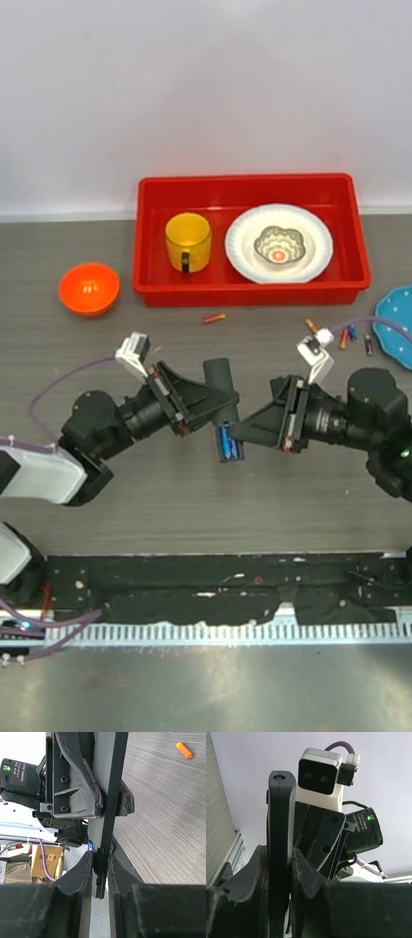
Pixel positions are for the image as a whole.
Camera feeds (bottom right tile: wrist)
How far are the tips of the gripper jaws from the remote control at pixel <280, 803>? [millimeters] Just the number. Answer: 62
